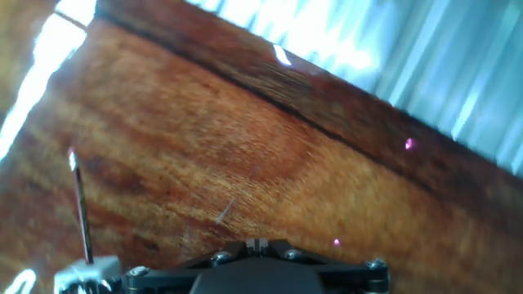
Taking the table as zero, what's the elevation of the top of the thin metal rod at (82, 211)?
5.4 cm.

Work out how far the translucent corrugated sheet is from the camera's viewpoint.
42.7 cm.

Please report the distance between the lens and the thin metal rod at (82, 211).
40.5 cm.

